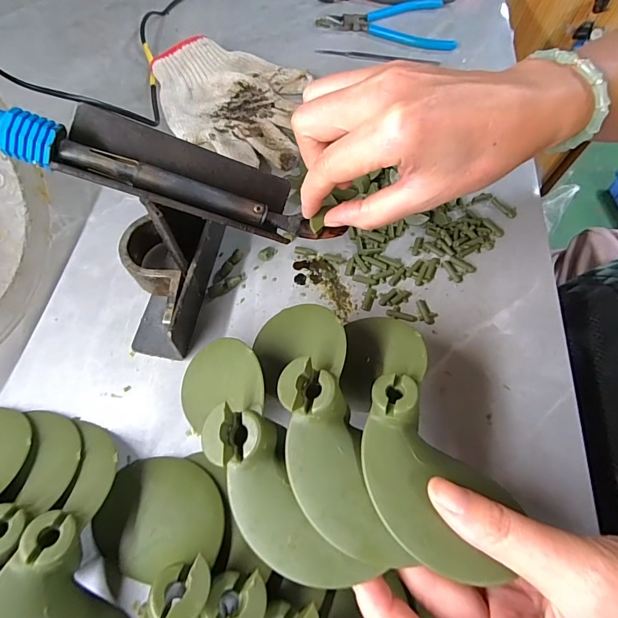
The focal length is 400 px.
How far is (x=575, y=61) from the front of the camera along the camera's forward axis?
204 millimetres

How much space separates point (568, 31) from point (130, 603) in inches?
36.47

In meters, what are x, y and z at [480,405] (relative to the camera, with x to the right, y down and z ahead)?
(0.116, 0.064, 0.280)

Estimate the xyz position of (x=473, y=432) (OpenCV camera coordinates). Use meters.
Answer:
(0.108, 0.079, 0.271)

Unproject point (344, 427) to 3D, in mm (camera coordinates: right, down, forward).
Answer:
(18, 59, 209)

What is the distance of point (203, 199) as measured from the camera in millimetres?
239

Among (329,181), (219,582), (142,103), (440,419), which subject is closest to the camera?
(219,582)

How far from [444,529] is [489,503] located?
0.02 m

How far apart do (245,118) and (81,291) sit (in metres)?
0.22

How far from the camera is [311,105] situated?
0.21 meters

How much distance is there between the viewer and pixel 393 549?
7.20 inches

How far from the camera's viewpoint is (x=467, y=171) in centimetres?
20.2

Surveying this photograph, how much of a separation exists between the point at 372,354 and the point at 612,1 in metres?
0.76

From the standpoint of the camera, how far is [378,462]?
19.7 cm

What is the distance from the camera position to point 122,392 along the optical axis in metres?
0.27

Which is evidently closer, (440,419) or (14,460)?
(14,460)

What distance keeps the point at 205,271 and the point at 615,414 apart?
13.21 inches

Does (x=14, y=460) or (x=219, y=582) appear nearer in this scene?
(x=219, y=582)

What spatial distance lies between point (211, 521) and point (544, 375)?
23.8cm

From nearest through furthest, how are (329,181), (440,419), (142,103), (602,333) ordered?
(329,181) → (440,419) → (602,333) → (142,103)

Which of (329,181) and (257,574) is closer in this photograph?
(257,574)

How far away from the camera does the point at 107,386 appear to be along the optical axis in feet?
0.89

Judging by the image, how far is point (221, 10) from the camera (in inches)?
18.54
